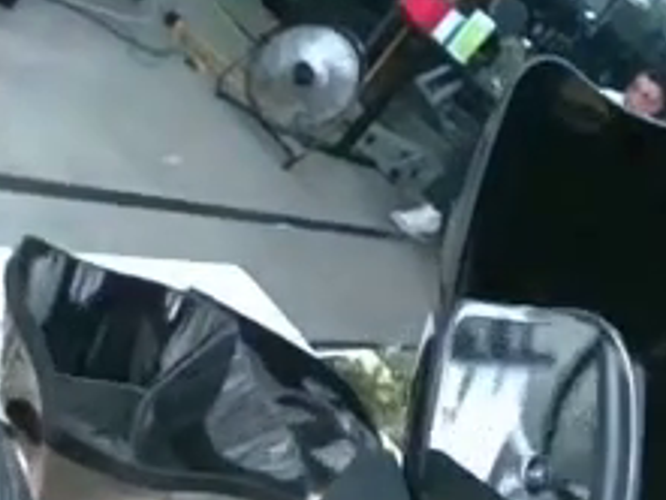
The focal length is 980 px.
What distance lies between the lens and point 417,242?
4716 millimetres

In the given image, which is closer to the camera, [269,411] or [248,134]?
[269,411]

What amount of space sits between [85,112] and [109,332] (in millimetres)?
3109

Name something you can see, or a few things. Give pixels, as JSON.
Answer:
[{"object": "glossy black plate", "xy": [646, 353]}]

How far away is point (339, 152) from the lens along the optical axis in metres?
4.89

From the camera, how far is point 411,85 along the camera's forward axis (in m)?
4.72

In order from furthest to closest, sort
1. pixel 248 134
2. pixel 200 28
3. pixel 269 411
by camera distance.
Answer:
pixel 200 28 > pixel 248 134 > pixel 269 411

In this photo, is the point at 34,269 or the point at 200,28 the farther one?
the point at 200,28

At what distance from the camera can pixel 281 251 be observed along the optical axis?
11.782ft

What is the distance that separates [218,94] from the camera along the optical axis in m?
4.29

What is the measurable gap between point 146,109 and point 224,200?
0.49m

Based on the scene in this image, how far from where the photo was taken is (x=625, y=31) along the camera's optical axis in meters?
4.28

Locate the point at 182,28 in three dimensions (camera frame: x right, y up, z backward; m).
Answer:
(-0.689, 1.001, -4.543)

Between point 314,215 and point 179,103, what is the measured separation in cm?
69.8

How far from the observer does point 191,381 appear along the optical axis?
1.102 feet

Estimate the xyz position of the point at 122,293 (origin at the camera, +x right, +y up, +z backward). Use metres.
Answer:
(-0.070, -0.015, -0.324)

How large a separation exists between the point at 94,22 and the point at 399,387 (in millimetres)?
3707

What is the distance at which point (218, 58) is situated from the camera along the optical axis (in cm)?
453.4
